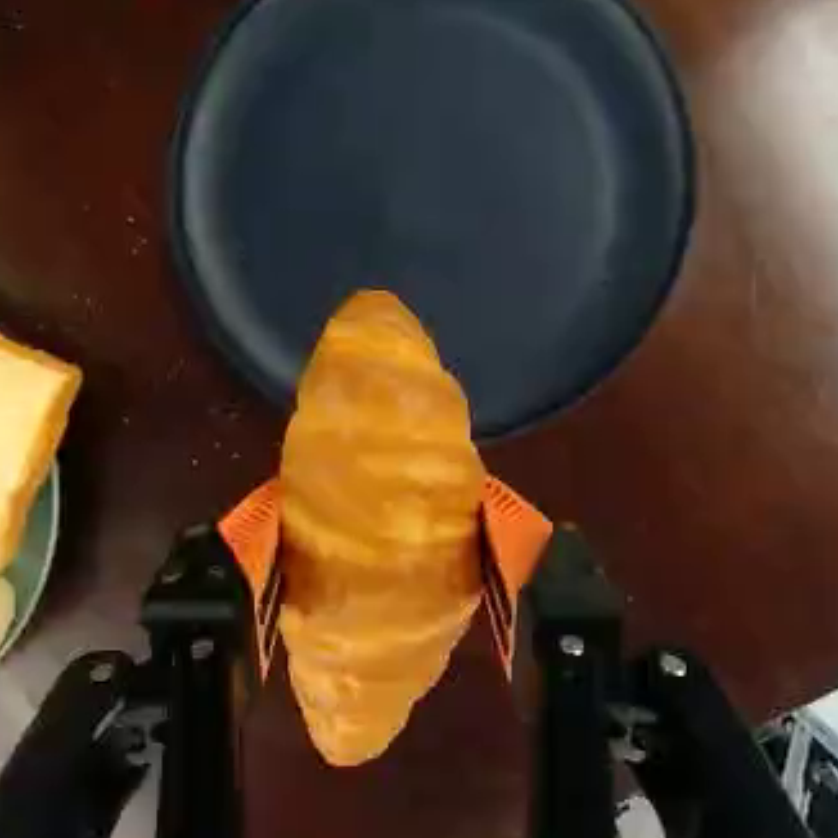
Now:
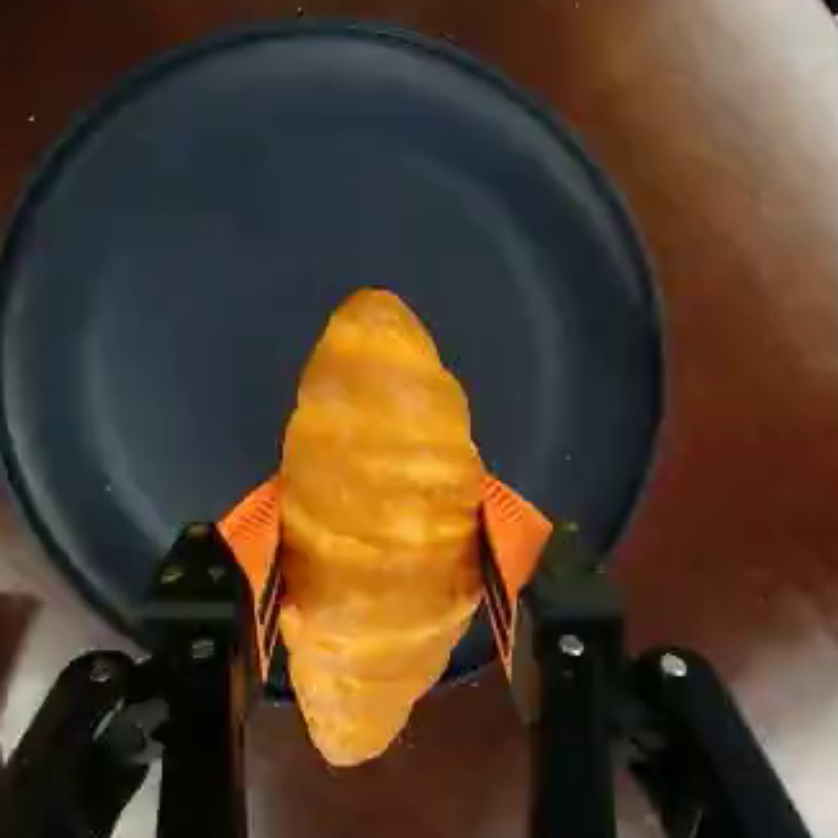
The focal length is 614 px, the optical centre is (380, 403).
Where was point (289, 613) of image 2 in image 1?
moved
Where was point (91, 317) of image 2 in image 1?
[257, 116]
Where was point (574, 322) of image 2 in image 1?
[625, 175]
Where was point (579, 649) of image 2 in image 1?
on the gripper
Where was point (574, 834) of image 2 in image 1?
on the gripper
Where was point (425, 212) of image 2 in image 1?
[525, 76]
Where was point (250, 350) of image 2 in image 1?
[373, 162]
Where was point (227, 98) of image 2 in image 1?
out of view
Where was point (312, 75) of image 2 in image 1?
out of view
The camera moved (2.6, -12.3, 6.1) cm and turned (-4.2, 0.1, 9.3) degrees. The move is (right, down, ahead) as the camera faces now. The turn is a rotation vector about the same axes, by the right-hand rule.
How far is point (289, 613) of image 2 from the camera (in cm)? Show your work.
In image 1: it moved, so can't triangulate
Depth ≈ 16.2 cm
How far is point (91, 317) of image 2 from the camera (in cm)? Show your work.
In image 1: (257, 116)
Lens distortion: small
With the camera's turn undone = (257, 116) rotated by (4.2, -0.1, -9.3) degrees = (201, 84)
Shift in y = 84 - 317 = -233 px
Pixels from centre = 84 - 403 = -319 px
Depth = (focal length · move down - pixels from centre · move ahead) / shift = (614 · (-12.3) - (-319) · 6.1) / (-233) = (-7552.2 - (-1945.9)) / (-233) = -5606.3 / (-233) = 24.1 cm
